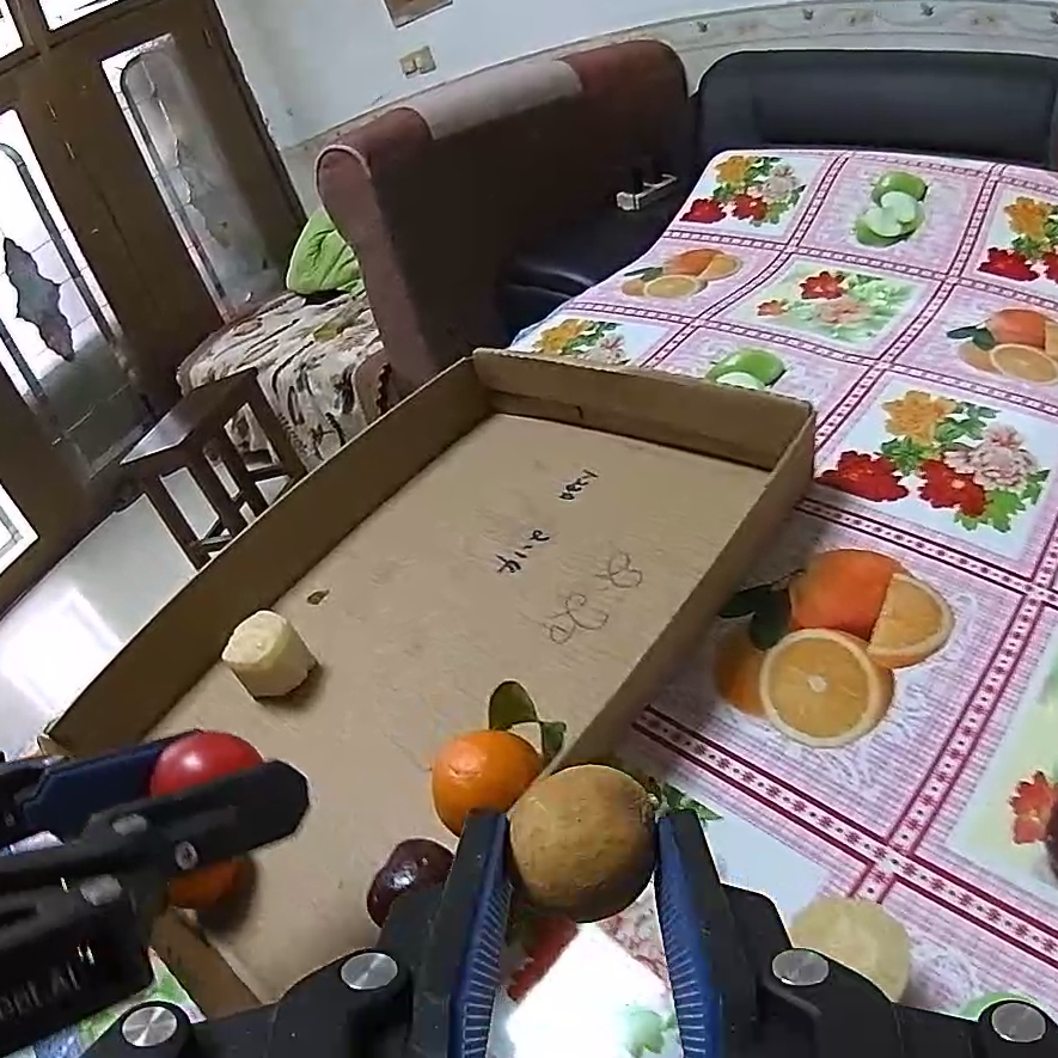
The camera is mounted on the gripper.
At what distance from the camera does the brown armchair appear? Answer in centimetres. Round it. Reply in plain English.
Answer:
The camera is 126 cm from the brown armchair.
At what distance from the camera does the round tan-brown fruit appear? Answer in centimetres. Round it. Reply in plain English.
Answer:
The camera is 11 cm from the round tan-brown fruit.
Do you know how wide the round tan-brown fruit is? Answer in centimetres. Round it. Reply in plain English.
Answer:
About 2 cm.
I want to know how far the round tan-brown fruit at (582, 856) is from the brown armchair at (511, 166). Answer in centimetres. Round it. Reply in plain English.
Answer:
approx 152 cm
